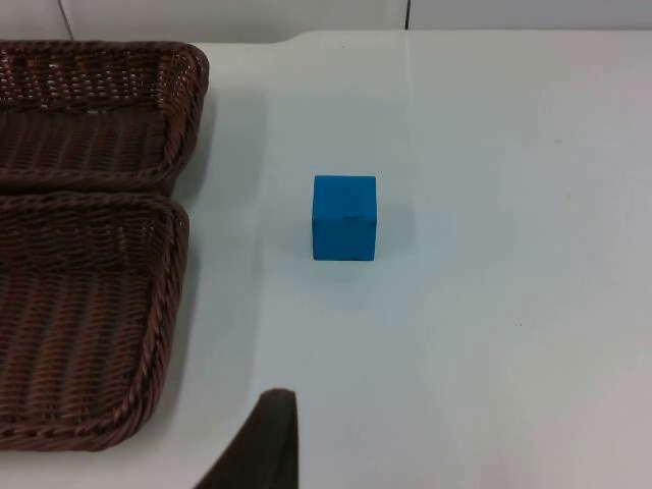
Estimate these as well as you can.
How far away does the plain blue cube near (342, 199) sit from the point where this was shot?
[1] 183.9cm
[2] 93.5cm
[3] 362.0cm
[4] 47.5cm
[4] 47.5cm
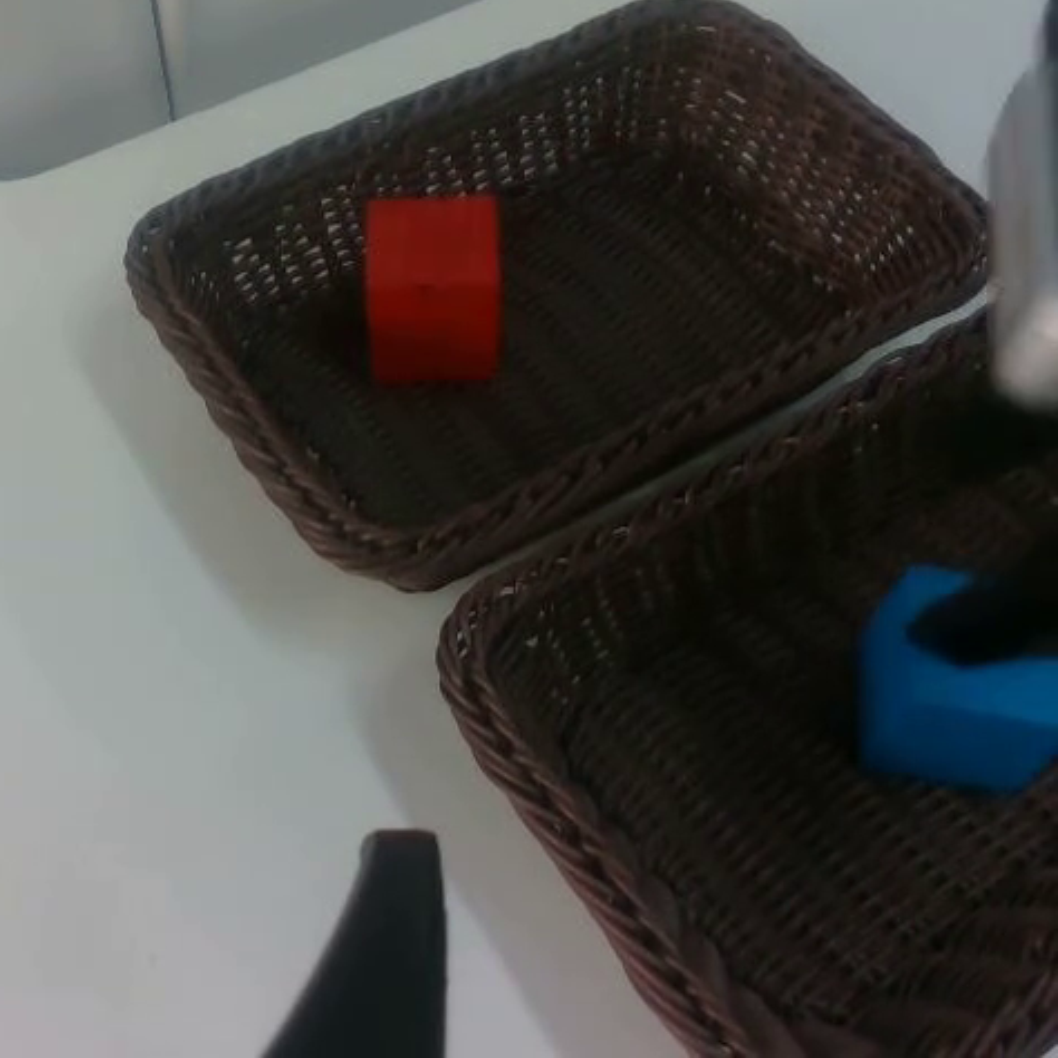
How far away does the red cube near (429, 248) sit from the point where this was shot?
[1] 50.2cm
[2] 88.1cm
[1] 50.2cm
